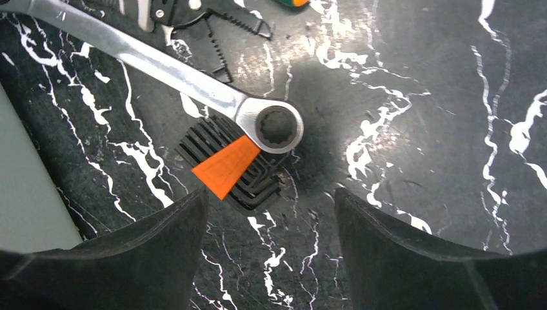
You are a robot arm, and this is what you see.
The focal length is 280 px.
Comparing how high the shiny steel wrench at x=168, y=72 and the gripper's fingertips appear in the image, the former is higher.
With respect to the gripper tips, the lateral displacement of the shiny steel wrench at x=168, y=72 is 6.8 cm to the left.
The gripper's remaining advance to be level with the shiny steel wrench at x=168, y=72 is 8.2 cm.
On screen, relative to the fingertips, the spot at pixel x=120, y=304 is lower.
